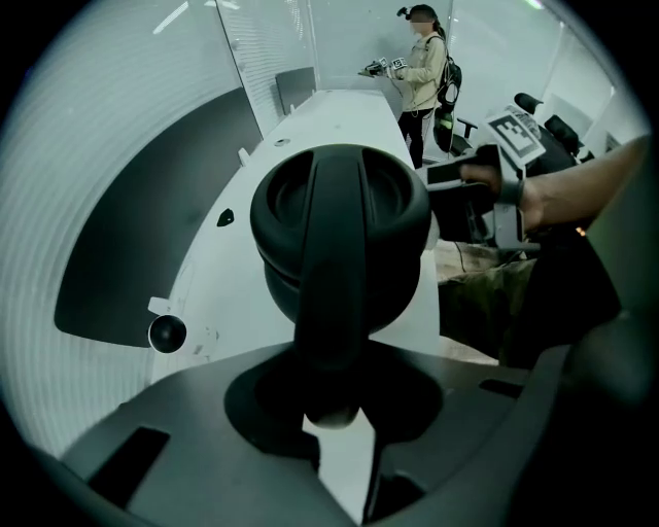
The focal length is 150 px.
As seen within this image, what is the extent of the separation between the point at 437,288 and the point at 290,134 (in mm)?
770

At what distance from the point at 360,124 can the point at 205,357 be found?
958 mm

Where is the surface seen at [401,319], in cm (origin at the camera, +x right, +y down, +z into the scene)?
(11.8, 9.1, 23.3)

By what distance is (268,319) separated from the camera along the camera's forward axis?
255mm

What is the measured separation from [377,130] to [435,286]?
0.662 metres

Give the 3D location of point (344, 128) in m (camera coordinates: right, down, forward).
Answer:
(0.067, -0.581, 0.538)

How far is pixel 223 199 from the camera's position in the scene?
1.327 ft

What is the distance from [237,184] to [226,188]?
0.043 meters

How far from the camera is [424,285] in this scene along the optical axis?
250 millimetres

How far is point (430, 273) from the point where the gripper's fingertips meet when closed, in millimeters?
238

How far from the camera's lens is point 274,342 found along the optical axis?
0.783 feet

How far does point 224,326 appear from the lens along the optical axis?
0.834 ft

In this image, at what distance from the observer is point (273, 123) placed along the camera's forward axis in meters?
0.585

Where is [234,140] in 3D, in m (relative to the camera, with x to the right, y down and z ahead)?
(-0.318, -0.417, 0.394)

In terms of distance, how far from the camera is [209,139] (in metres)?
0.303

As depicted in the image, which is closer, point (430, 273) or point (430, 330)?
point (430, 330)

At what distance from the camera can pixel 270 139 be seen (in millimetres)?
551

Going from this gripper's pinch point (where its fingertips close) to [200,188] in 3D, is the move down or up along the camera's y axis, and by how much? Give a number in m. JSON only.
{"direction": "up", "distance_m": 0.262}

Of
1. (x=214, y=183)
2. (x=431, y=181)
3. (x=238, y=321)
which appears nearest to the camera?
(x=431, y=181)

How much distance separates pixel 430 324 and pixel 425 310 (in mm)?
26

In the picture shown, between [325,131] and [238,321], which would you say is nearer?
[238,321]

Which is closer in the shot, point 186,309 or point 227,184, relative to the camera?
point 186,309

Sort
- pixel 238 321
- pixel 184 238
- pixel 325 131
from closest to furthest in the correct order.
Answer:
pixel 238 321 → pixel 184 238 → pixel 325 131

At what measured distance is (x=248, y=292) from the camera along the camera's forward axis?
278 mm

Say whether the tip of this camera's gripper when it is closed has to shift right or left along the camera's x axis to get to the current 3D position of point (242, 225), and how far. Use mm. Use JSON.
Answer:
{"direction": "left", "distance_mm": 221}

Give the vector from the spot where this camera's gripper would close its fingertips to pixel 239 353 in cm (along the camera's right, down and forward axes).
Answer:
(-16.7, 10.7, 12.3)

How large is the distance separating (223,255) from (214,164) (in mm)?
300
